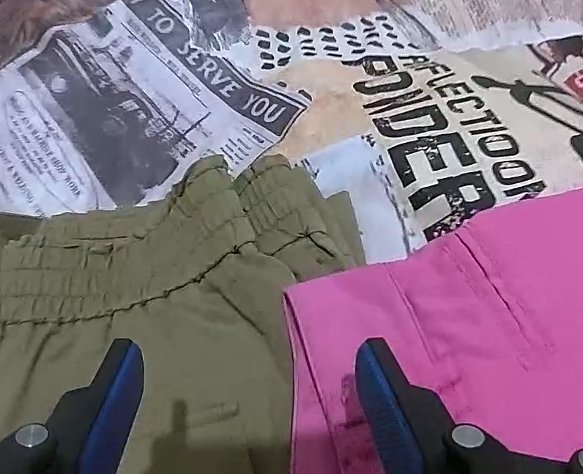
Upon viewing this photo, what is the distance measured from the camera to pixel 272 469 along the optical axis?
0.153 meters

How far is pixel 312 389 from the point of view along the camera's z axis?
150mm

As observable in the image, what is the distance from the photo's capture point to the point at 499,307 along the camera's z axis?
0.508 feet

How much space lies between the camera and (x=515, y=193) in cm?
19.6

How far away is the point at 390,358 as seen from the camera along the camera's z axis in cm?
10.7

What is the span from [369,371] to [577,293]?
10.5cm

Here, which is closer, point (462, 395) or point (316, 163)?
point (462, 395)

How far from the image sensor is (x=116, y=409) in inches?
3.54

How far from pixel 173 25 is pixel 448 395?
0.336 metres

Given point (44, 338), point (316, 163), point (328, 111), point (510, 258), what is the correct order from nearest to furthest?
1. point (510, 258)
2. point (44, 338)
3. point (316, 163)
4. point (328, 111)

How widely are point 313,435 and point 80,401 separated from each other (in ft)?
0.272

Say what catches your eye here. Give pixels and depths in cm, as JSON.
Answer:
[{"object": "printed bedspread", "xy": [176, 56], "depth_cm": 33.5}]

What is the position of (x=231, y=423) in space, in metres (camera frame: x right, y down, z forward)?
(-0.022, 0.073, 0.165)

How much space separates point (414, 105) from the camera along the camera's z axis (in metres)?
0.259

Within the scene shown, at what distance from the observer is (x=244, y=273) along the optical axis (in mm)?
195

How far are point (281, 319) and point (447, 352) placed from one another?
67 mm

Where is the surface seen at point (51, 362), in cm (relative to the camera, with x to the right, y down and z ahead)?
(-11.4, 6.1, 18.9)

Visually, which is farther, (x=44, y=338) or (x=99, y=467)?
(x=44, y=338)
